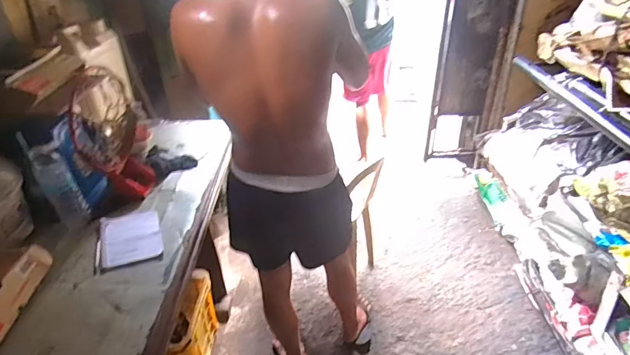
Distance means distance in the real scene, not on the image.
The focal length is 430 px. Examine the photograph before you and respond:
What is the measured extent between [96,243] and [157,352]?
408 mm

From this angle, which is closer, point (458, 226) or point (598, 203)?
point (598, 203)

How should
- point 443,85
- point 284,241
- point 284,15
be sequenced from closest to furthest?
point 284,15, point 284,241, point 443,85

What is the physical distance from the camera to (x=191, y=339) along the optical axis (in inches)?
59.46

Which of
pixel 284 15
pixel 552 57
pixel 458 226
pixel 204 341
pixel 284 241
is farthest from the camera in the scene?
pixel 458 226

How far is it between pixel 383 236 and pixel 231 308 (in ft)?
2.721

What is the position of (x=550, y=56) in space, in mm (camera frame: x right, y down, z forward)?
(1009, -518, 1822)

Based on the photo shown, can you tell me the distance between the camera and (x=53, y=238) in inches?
46.05

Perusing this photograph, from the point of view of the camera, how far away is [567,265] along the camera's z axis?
1.475 m

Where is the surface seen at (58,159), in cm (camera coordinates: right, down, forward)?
(-69.2, -4.9, 115.0)

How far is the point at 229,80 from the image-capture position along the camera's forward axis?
3.169 ft

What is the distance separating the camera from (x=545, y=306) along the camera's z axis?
1656 mm

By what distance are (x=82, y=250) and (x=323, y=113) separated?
28.65 inches

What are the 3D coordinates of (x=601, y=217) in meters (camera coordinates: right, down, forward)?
(0.953, 0.133, 1.419)

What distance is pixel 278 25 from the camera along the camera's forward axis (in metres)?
0.937

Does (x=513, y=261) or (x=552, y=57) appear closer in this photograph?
(x=552, y=57)

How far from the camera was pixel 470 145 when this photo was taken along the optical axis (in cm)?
279.9

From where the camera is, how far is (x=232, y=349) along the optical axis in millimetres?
1683

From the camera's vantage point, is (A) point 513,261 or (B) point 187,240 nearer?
(B) point 187,240

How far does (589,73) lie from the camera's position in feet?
5.091

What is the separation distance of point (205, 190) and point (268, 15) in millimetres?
662

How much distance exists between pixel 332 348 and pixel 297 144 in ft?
3.304

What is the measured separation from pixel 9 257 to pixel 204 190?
21.51 inches
